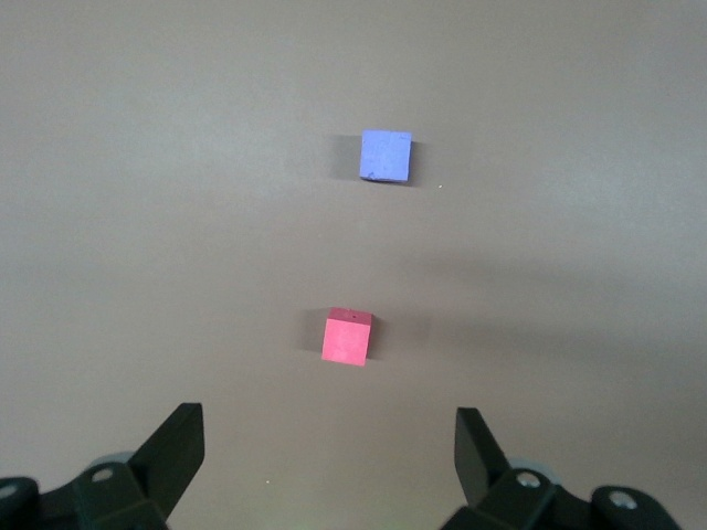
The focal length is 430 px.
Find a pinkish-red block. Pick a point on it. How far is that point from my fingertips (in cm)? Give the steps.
Where the fingertips would meet: pixel (330, 431), depth ≈ 16.4 cm
Pinkish-red block: pixel (347, 331), depth ≈ 57.8 cm
Ahead = object depth - fingertip depth = 57.8 - 16.4 = 41.4 cm
Right of the fingertips ≈ -0.2 cm
Down from the fingertips ≈ 2.1 cm
Total distance = √(ahead² + right² + down²) = √(41.4² + (-0.2)² + 2.1²) = 41.5 cm
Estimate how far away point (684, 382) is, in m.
0.627
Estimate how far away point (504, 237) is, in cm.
60.5
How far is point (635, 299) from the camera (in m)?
0.611
